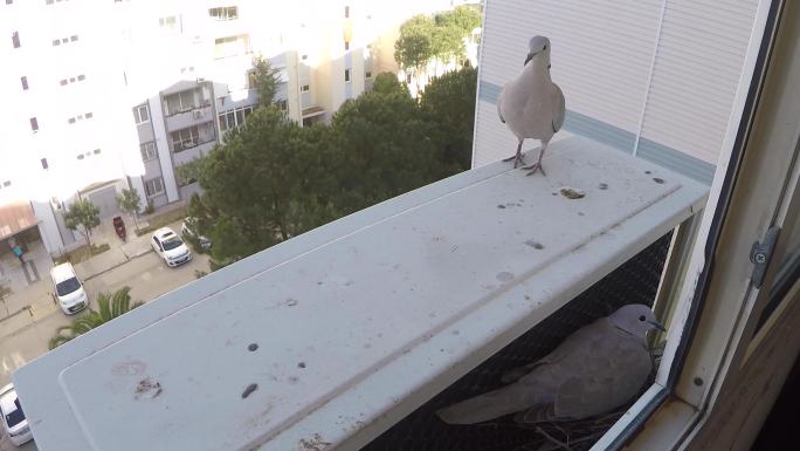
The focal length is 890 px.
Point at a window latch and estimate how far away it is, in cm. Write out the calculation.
Location: (763, 255)
Opposite edges: (753, 284), (772, 226)
Apparent span = sqrt((772 - 753)^2 + (284 - 226)^2) = 61 px
True span: about 6.3 cm
Distance = focal length * true span / apparent span = 890 * 6.3 / 61 = 91.9 cm
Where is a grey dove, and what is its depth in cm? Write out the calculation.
Location: (572, 374)
Opposite edges: (450, 423), (661, 329)
Apparent span = sqrt((661 - 450)^2 + (423 - 329)^2) = 231 px
True span: about 27.0 cm
Distance = focal length * true span / apparent span = 890 * 27.0 / 231 = 104.0 cm
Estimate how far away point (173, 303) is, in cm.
95.5
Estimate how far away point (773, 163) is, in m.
0.914
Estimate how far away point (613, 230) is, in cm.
105.6
